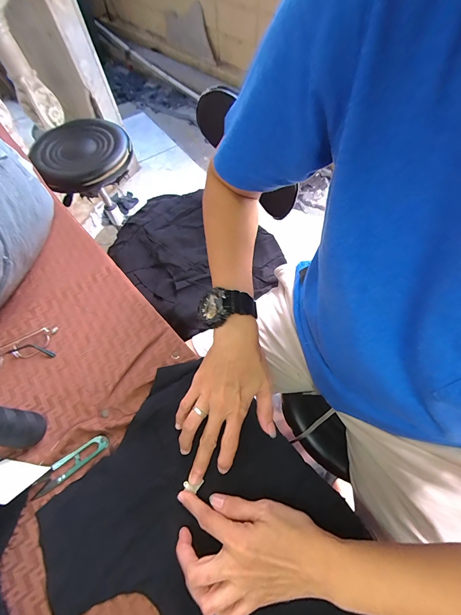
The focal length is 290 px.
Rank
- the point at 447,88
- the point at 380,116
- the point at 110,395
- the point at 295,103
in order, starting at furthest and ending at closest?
the point at 110,395
the point at 295,103
the point at 380,116
the point at 447,88

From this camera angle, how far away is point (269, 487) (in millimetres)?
343

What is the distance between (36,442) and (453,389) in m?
0.464

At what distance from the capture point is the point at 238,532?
0.952 feet

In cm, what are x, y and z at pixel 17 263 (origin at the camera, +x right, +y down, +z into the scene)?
(-32.4, -6.6, 43.9)

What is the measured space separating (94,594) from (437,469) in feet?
1.454

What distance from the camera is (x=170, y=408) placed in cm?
37.9

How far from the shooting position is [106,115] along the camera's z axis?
4.076ft

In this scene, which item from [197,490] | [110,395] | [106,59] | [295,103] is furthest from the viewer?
[106,59]

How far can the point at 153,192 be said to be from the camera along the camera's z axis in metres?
1.536

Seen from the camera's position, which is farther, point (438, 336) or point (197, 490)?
point (197, 490)

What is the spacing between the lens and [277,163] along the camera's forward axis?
267 mm

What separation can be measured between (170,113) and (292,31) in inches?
76.55

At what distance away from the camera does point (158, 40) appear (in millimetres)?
1938

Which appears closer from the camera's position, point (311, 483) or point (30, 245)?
point (311, 483)

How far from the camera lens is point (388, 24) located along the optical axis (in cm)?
15.5

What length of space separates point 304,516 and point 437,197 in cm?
31.0

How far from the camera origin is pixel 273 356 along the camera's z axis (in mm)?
514

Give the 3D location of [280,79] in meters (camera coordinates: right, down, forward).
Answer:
(0.037, -0.170, 0.215)

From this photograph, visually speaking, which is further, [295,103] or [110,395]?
[110,395]

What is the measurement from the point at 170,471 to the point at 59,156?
3.222ft

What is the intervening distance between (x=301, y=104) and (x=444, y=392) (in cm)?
25.7

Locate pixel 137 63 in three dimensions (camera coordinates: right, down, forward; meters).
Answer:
(-0.662, -1.737, 2.051)
